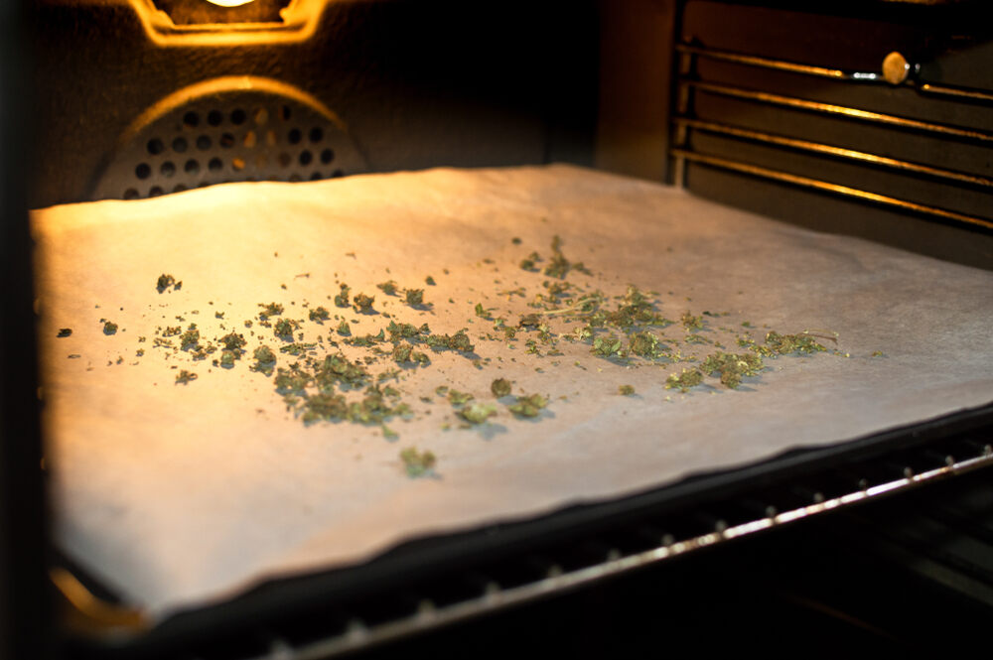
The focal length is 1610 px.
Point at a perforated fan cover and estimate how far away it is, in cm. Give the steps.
Location: (227, 142)
Edge pixels: (108, 158), (345, 128)
Size in the image = sqrt((345 - 108)**2 + (158 - 128)**2) = 239 px
True size ~ 18.0 cm
Depth = focal length * true size / size in the image = 1610 * 18.0 / 239 = 121.3 cm
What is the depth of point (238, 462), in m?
0.859
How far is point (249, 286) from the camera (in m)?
1.079
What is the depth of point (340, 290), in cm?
109.2
